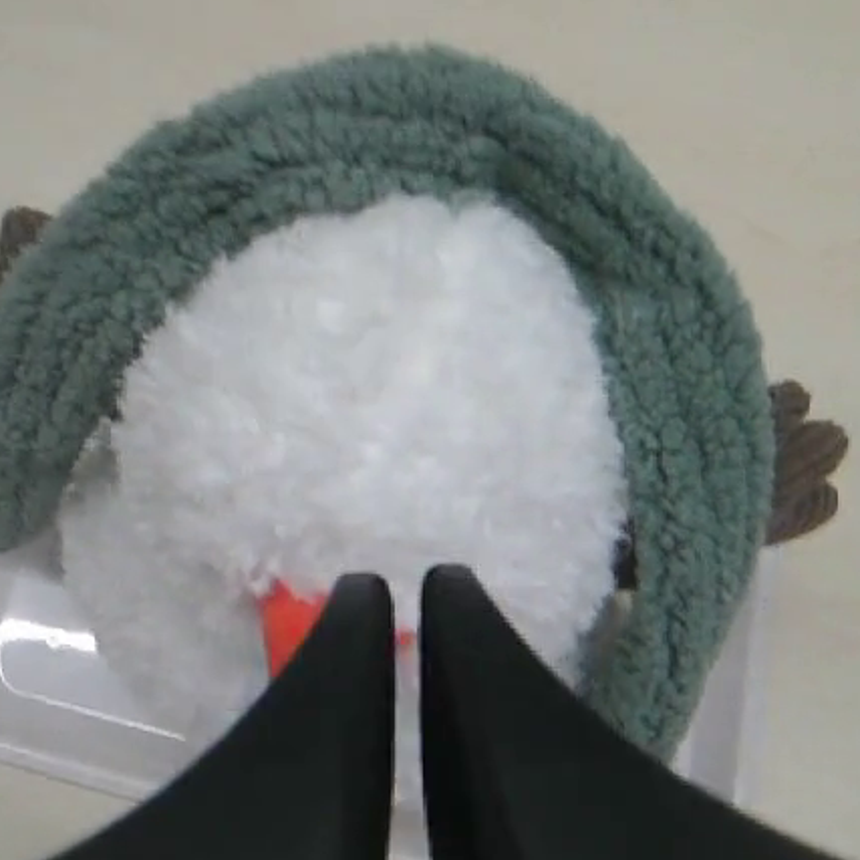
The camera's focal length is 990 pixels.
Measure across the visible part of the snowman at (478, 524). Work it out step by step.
Real size: about 17.3 cm
Endpoints: (123, 157), (682, 735)
Size in pixels = sqrt((682 - 123)^2 + (735 - 157)^2) = 804 px
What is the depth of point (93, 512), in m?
0.25
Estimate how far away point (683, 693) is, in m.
0.22
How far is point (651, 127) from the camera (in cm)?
42.0
